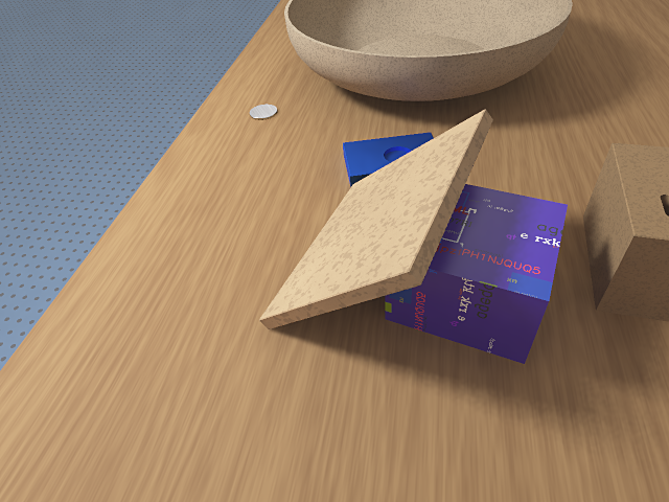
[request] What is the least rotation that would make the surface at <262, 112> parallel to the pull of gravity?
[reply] 89°
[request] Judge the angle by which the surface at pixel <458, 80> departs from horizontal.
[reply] 72°
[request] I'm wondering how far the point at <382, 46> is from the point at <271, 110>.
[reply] 0.159 m
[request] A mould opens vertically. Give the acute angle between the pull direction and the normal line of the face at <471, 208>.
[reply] 0°
